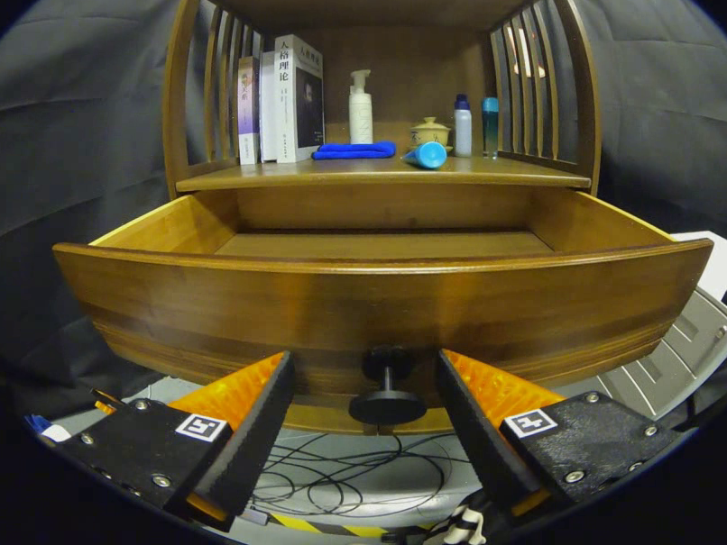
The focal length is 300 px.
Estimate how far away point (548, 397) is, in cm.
7.7
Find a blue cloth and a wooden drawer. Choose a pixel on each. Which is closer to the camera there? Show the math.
Blue cloth: pixel (382, 149), depth ≈ 48.8 cm
Wooden drawer: pixel (510, 273), depth ≈ 12.3 cm
Compare the depths: 12.3 < 48.8
Answer: wooden drawer
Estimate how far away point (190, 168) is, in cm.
35.3
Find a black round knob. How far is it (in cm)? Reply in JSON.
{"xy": [391, 406], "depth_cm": 11.1}
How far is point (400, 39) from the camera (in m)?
0.542
